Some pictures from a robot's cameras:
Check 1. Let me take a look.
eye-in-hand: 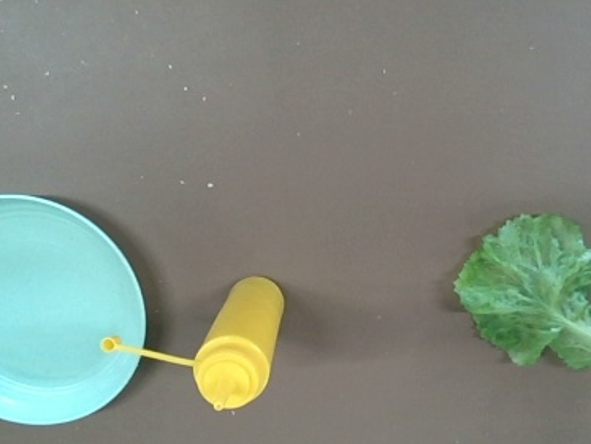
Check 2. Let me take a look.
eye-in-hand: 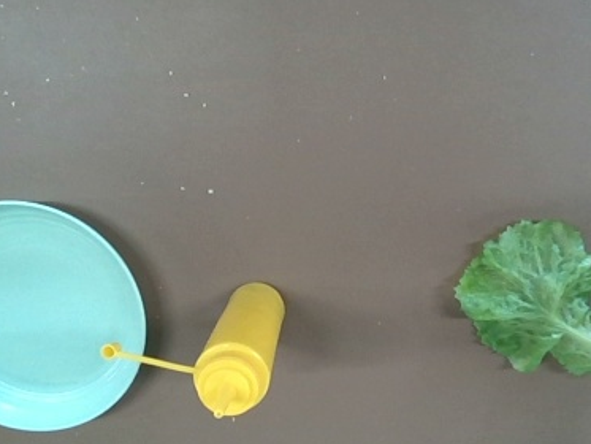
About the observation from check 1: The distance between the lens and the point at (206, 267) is 515 mm.
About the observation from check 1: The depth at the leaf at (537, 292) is 480 mm.
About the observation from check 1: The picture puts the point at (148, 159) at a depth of 501 mm.
